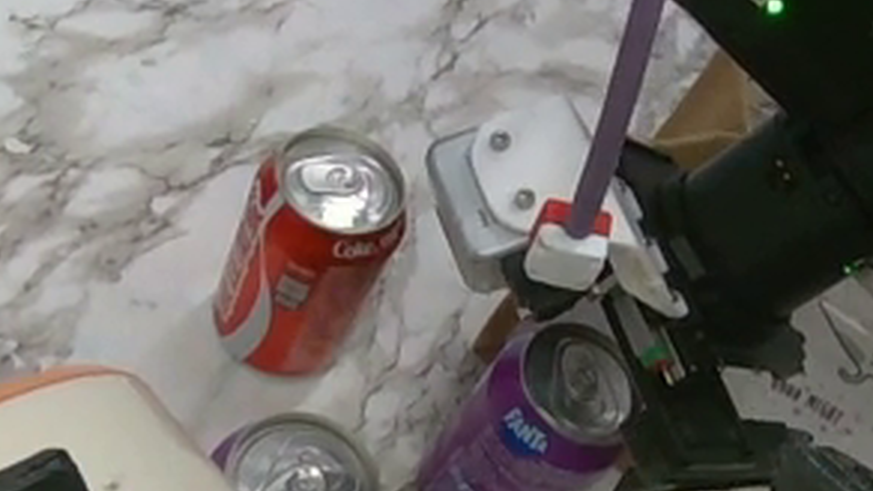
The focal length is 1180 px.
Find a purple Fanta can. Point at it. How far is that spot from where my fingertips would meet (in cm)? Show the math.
Where the fingertips would meet: at (429, 473), depth: about 14.9 cm
Purple Fanta can: at (539, 429), depth: about 45.2 cm
Ahead = object depth - fingertip depth = 45.2 - 14.9 = 30.3 cm
Right of the fingertips: about 2.8 cm
Down from the fingertips: about 2.1 cm
Distance = sqrt(ahead^2 + right^2 + down^2) = sqrt(30.3^2 + 2.8^2 + 2.1^2) = 30.5 cm
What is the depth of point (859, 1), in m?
0.301
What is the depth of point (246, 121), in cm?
62.0
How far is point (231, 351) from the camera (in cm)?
53.9
